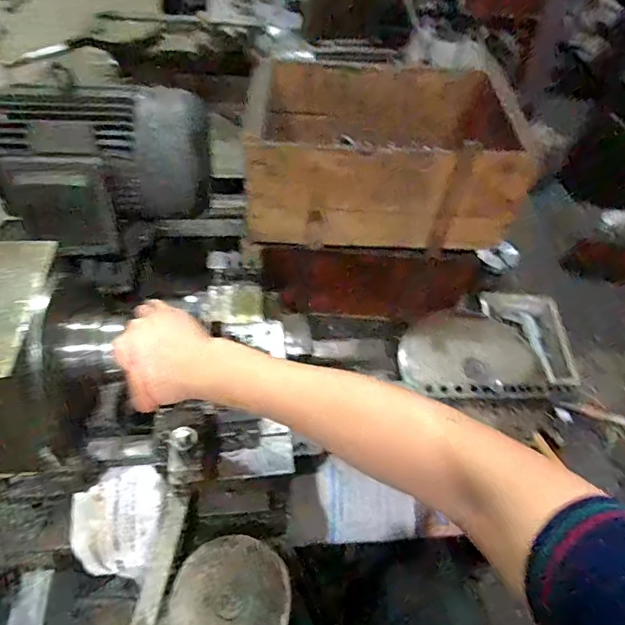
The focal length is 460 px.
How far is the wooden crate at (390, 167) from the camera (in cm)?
66.0
